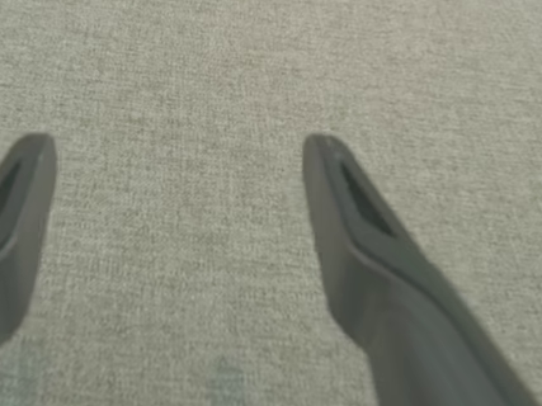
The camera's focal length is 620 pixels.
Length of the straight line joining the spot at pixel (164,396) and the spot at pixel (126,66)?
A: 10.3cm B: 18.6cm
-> A
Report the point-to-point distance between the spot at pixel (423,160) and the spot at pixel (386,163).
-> 1.3cm
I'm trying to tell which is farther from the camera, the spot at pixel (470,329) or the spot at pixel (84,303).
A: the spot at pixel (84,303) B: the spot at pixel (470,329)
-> A
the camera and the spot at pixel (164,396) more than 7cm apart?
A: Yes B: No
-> A
